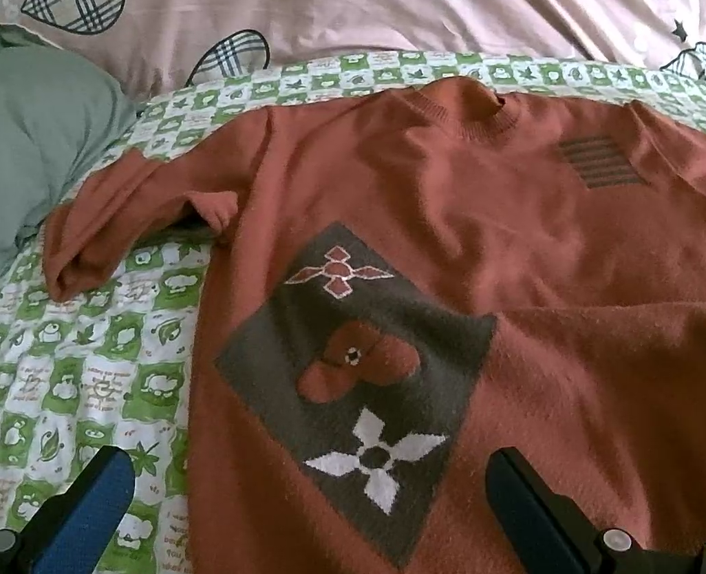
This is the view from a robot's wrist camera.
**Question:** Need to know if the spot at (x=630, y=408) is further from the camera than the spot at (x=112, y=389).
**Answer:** No

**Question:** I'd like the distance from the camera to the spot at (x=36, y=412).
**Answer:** 0.233 m

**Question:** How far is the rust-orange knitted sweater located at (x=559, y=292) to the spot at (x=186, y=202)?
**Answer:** 0.282 m

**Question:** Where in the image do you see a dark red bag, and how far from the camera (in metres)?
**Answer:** No dark red bag visible

